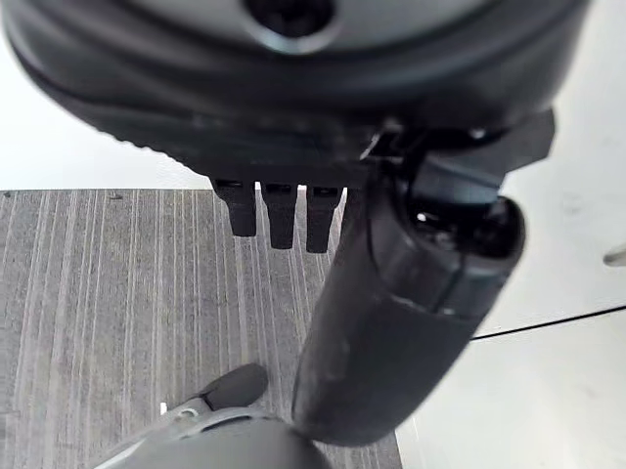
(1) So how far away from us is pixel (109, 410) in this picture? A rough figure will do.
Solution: Maybe 495 mm.
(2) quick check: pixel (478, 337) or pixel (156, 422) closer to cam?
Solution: I'd say pixel (478, 337).
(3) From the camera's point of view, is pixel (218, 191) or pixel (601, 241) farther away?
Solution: It's pixel (601, 241).
